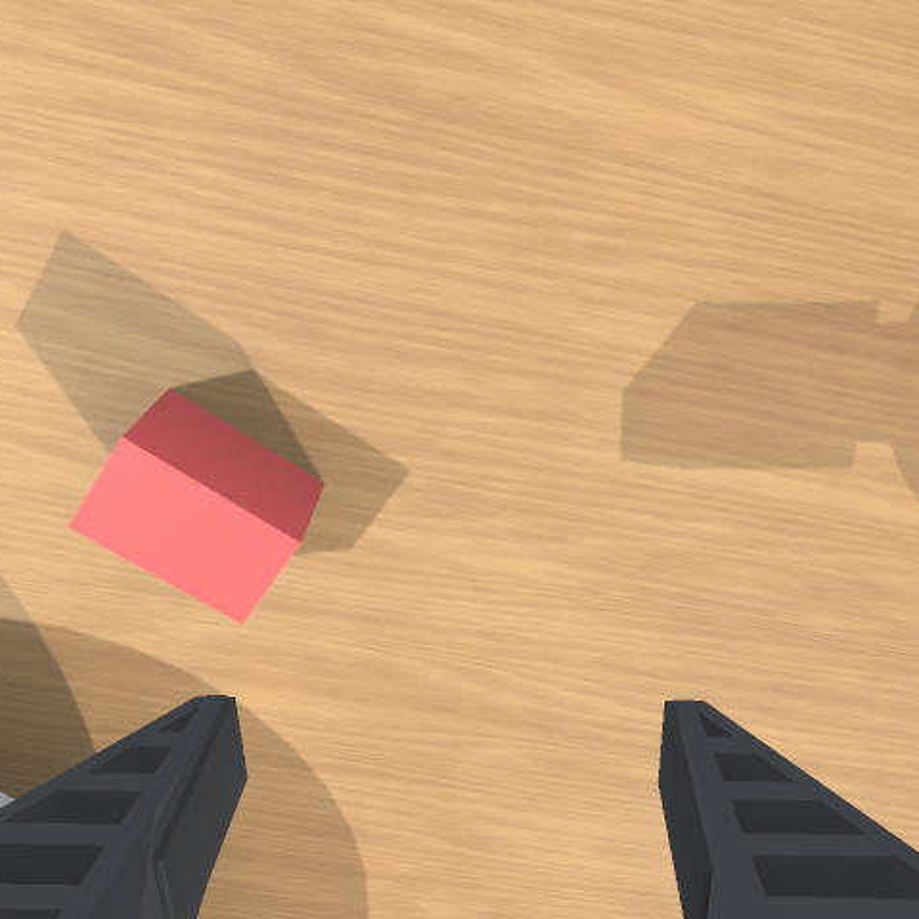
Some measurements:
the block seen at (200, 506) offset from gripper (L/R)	left 5.5 centimetres
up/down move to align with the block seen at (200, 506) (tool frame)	up 0.6 centimetres
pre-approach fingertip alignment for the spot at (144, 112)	left 6.5 centimetres / up 7.9 centimetres
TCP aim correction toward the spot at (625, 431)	right 3.3 centimetres / up 1.2 centimetres
